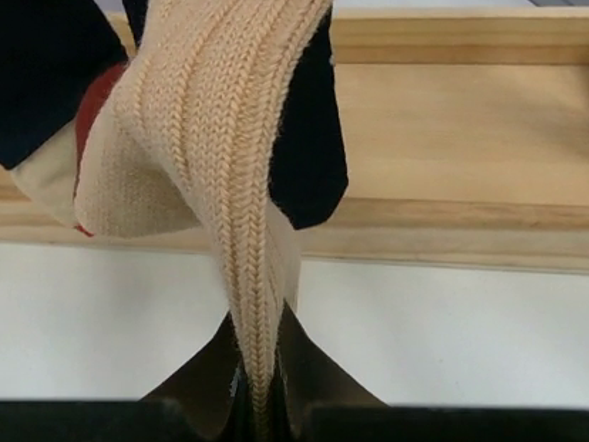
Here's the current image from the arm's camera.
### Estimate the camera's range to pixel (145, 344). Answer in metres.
Approximately 0.358 m

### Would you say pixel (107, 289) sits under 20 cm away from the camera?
No

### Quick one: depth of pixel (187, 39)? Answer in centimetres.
Approximately 8.8 cm

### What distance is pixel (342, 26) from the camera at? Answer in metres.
Approximately 0.497 m

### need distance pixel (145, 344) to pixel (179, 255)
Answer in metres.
Approximately 0.073 m

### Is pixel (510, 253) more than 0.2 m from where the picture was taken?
Yes

